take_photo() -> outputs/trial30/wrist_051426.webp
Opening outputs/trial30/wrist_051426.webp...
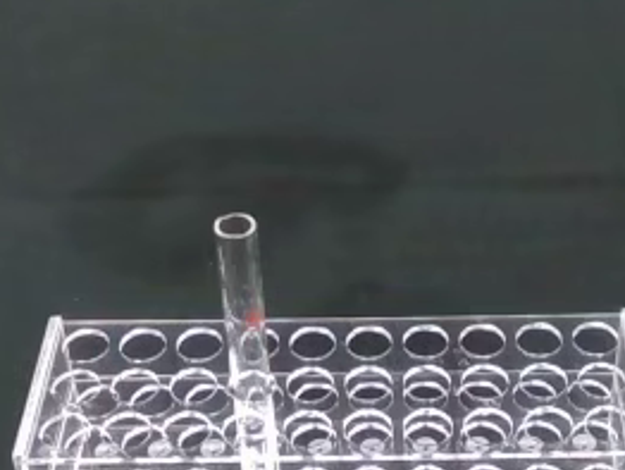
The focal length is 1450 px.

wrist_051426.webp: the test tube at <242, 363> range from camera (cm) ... 57.8
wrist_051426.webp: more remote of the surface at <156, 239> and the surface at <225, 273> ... surface at <156, 239>
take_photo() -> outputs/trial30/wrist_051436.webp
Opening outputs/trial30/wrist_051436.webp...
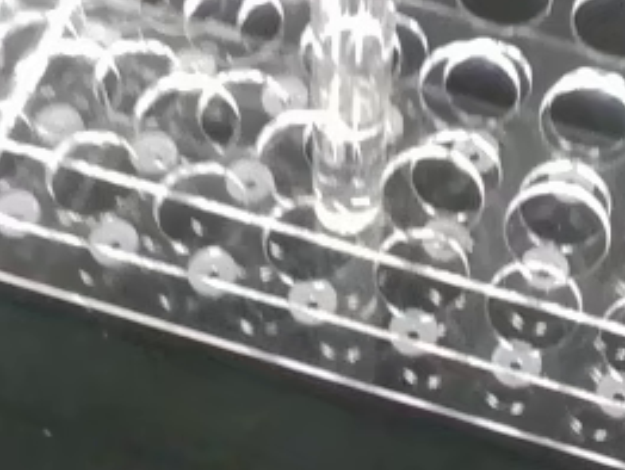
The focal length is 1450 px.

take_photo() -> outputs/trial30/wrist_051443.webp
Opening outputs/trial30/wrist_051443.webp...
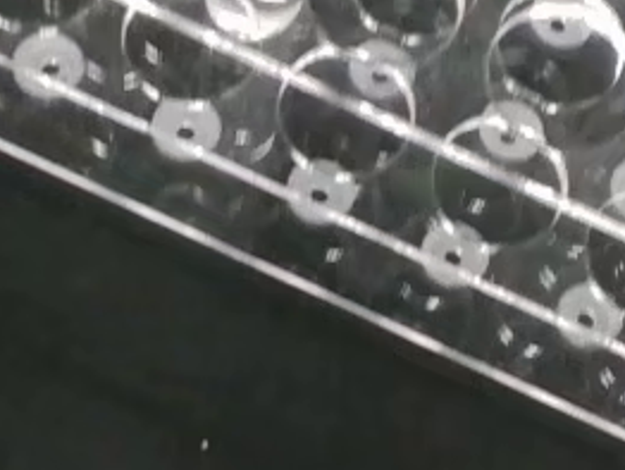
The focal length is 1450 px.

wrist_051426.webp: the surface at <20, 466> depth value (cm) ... 57.3
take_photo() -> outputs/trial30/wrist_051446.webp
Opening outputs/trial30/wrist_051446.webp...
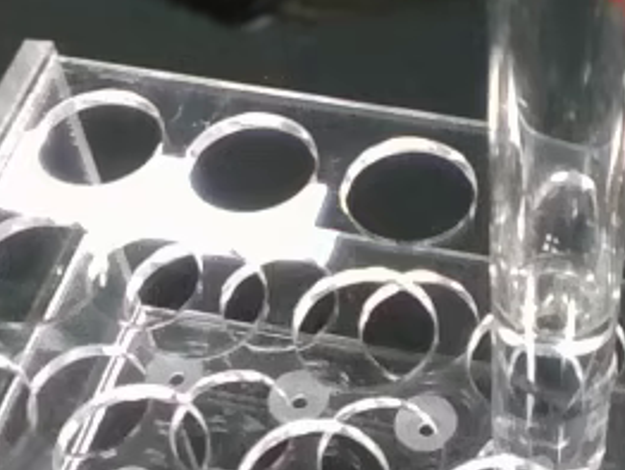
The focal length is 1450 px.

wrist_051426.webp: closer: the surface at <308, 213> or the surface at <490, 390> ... surface at <490, 390>
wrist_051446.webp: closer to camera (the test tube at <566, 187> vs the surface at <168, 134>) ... test tube at <566, 187>
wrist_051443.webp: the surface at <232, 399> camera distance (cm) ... 22.7
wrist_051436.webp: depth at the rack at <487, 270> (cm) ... 27.8
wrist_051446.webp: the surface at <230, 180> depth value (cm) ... 30.5
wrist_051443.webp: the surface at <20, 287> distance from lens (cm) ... 22.9
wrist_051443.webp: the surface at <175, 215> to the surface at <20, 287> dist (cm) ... 2.6
